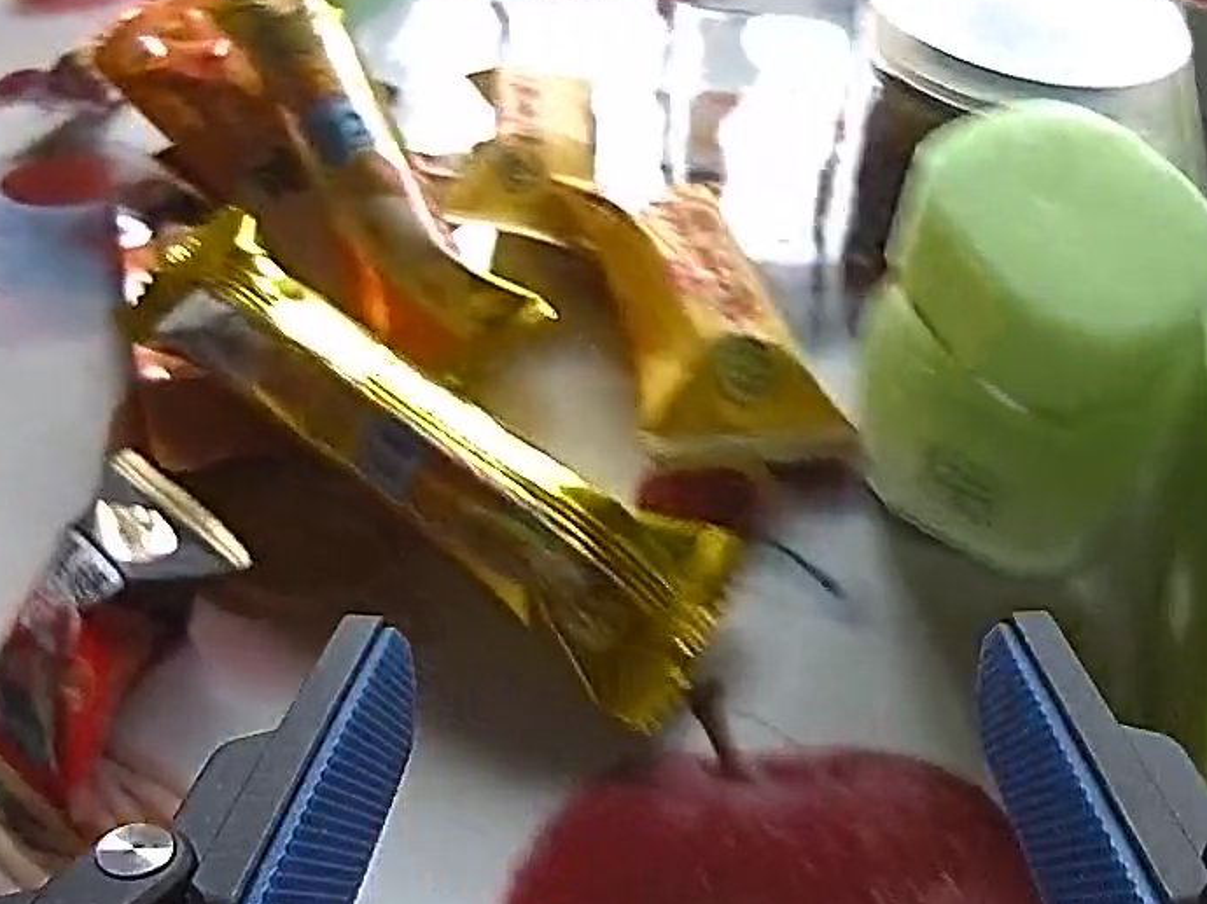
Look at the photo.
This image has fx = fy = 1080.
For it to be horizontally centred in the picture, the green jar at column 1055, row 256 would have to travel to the left.
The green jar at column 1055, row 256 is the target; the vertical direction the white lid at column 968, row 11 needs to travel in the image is down.
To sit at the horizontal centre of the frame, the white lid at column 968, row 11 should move left.
